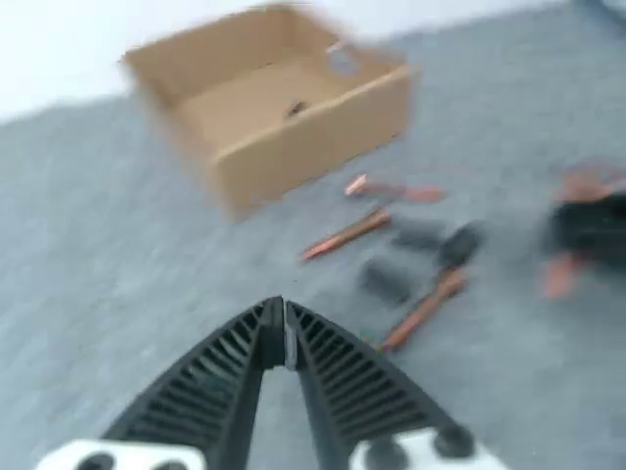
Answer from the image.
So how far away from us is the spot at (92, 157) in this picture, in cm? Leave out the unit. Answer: 40.2
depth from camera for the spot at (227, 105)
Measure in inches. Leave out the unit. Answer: 17.5
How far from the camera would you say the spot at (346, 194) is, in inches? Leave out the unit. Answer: 14.1
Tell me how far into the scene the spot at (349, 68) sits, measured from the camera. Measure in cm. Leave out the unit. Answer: 43.8
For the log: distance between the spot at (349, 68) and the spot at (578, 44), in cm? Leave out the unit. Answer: 27.8
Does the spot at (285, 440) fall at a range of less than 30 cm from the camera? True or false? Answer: True.
